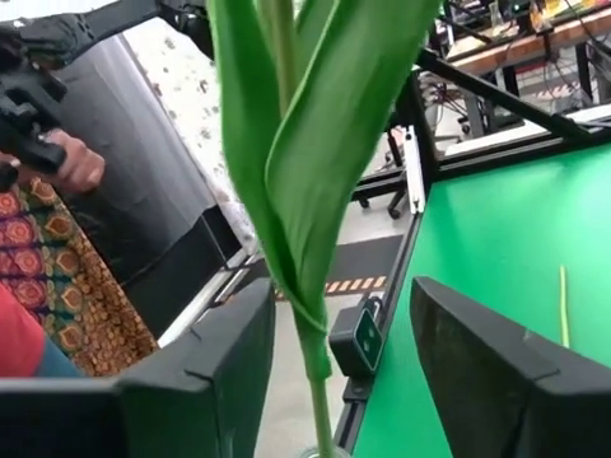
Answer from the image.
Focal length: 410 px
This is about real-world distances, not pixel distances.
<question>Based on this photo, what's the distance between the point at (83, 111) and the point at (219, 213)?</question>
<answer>105 cm</answer>
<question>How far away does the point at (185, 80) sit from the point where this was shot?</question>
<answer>269 cm</answer>
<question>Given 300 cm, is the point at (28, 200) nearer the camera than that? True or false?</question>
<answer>True</answer>
